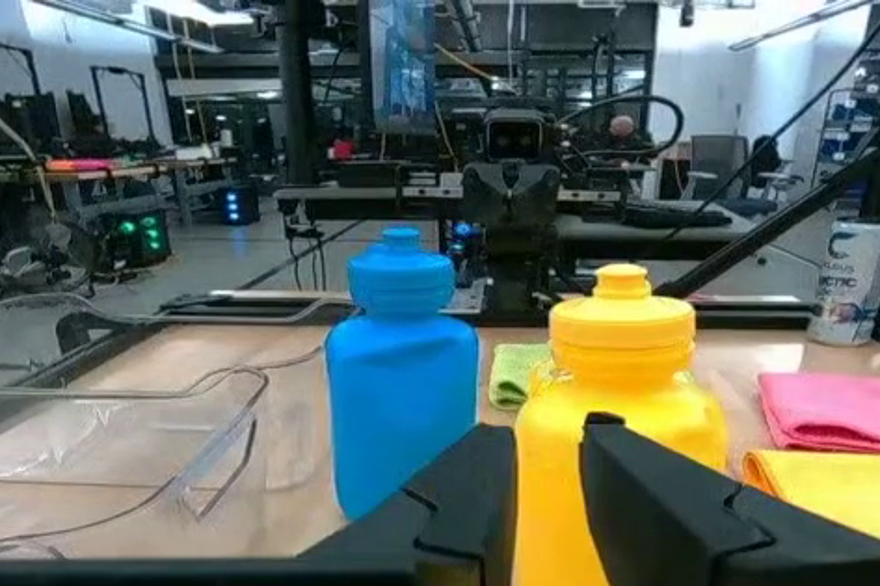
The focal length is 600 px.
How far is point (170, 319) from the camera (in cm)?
69.1
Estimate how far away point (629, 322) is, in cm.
20.5
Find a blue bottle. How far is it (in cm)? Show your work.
Location: (400, 352)
Endpoints: (329, 376), (477, 365)
Size in pixels = √((477 − 329)² + (376 − 365)²) = 148 px
Actual size ≈ 7.8 cm
Distance from the camera = focal length × actual size / size in pixels = 600 × 7.8 / 148 = 31.6 cm
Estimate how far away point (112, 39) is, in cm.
392.4
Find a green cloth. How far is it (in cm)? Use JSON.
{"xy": [516, 356], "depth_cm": 55.6}
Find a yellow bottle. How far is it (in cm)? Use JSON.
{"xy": [620, 332], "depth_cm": 20.6}
